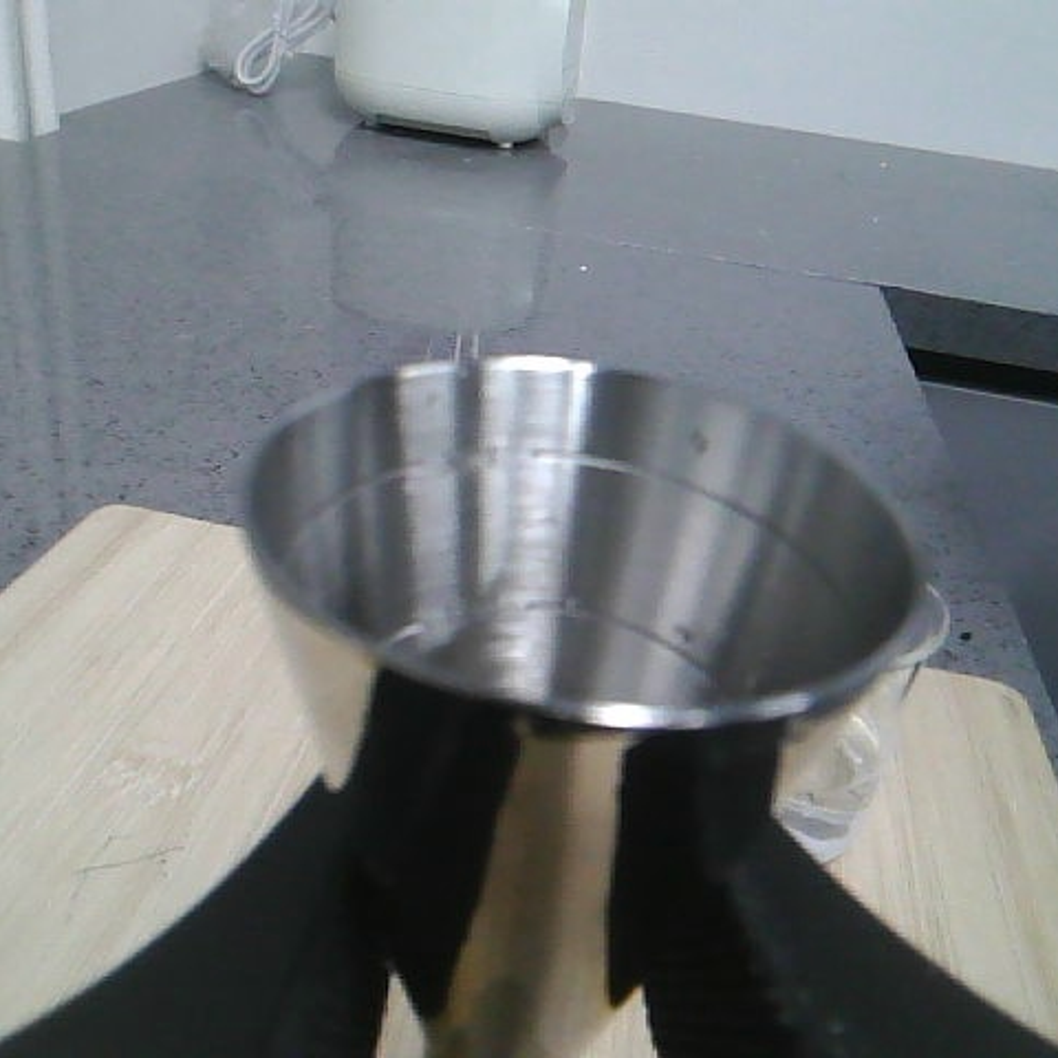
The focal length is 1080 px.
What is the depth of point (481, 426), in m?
0.103
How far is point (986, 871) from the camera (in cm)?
24.6
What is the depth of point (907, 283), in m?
0.739
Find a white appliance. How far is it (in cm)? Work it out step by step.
Pixel: (461, 67)
Opposite edges: (336, 73), (576, 73)
Size in the image = 576 - 336 = 240 px
Physical size ≈ 21.1 cm
Distance from the camera = focal length × physical size / size in the image = 1080 × 21.1 / 240 = 95.0 cm
